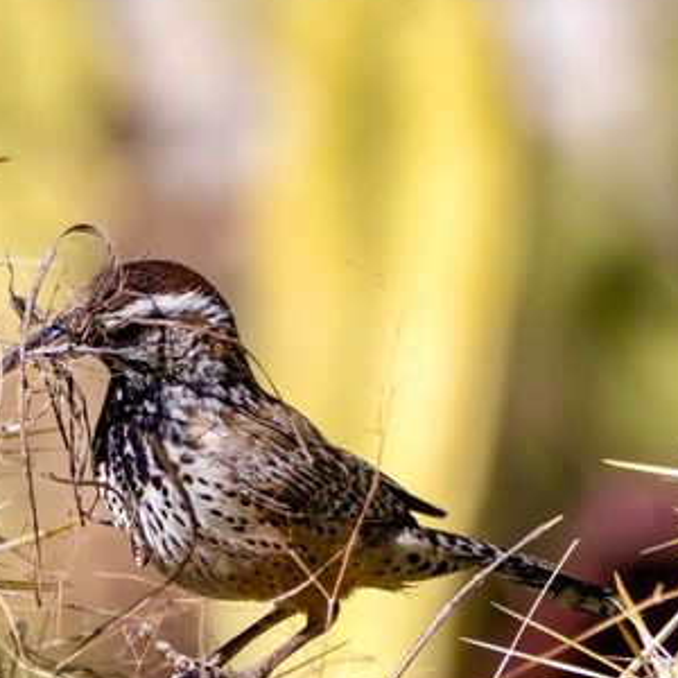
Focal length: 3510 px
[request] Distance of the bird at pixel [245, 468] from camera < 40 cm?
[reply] no
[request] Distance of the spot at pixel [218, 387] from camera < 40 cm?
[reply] no
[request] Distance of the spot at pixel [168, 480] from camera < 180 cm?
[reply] yes
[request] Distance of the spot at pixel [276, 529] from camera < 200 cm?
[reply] yes
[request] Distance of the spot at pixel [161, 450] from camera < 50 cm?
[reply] no
